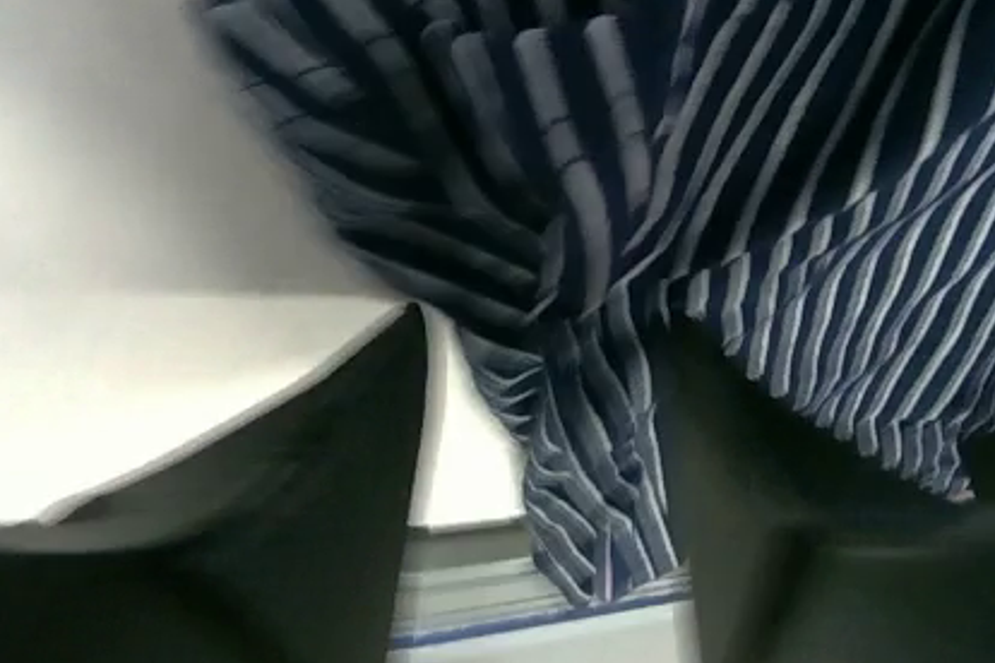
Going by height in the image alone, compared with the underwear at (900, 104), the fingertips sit lower.
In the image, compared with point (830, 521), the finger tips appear higher.
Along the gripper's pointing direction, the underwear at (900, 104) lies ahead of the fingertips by 1.0 cm.
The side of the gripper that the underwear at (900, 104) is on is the right.
